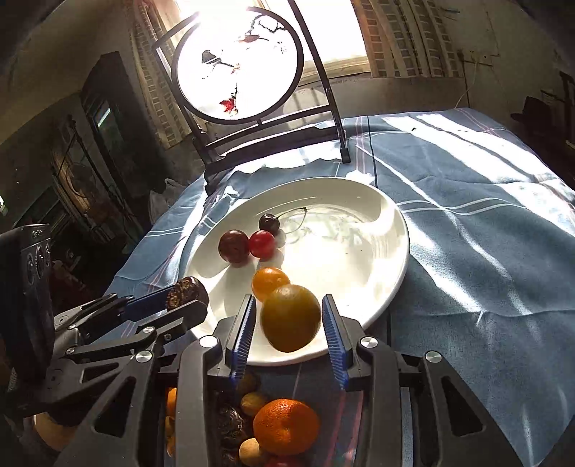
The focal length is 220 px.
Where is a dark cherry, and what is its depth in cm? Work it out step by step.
Pixel: (234, 242)
Opposite edges: (233, 230), (233, 263)
Size in the image = 263 - 230 = 33 px
Real size ≈ 4.1 cm
Distance from the camera = focal length * real size / size in the image = 220 * 4.1 / 33 = 27.3 cm
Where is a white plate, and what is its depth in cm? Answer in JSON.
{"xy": [348, 250], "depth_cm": 22.8}
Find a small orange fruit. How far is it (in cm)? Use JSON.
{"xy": [286, 427], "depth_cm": 10.2}
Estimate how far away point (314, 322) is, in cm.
11.6
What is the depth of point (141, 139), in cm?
123.4
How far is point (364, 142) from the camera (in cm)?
44.5
